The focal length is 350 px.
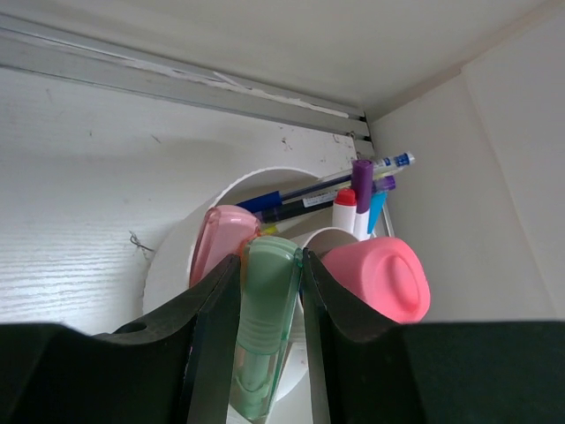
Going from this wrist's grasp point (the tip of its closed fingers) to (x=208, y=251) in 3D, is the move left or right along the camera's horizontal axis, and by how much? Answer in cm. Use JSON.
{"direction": "left", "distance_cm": 2.8}

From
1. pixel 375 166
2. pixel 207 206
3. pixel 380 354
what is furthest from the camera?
pixel 375 166

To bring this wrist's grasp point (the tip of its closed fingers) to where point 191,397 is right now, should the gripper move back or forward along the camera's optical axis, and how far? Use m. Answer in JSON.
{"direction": "back", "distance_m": 0.085}

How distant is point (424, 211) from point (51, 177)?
38.2 cm

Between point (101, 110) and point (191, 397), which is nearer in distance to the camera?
point (191, 397)

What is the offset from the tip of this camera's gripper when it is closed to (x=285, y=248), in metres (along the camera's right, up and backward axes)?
(0.006, 0.004, -0.003)

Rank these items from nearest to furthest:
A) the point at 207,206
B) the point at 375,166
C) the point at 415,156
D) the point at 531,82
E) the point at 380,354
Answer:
1. the point at 380,354
2. the point at 207,206
3. the point at 375,166
4. the point at 531,82
5. the point at 415,156

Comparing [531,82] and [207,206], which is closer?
[207,206]

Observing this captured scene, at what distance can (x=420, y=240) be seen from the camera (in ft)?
1.414

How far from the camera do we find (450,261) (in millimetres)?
403

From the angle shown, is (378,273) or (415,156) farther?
(415,156)

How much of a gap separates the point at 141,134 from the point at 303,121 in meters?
0.192

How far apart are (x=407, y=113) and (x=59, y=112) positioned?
388 millimetres

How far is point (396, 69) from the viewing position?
39.0 centimetres

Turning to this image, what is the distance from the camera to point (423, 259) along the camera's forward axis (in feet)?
1.405

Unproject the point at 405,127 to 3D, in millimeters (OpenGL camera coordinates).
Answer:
(158, 113, -454)

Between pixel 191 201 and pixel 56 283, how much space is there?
4.02 inches

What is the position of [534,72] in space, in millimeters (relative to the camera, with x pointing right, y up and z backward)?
(240, 136, -330)

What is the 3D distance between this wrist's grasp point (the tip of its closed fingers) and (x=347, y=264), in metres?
0.033

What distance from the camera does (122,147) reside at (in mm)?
245

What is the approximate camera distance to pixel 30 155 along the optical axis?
0.208 meters

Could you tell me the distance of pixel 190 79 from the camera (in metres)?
0.308

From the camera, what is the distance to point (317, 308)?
0.282ft

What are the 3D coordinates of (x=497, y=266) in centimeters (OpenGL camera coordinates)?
(22.4, -5.4, -36.3)

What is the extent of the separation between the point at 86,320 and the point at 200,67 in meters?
0.239

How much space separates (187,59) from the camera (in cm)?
31.4

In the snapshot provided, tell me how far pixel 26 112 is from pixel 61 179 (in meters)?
0.047
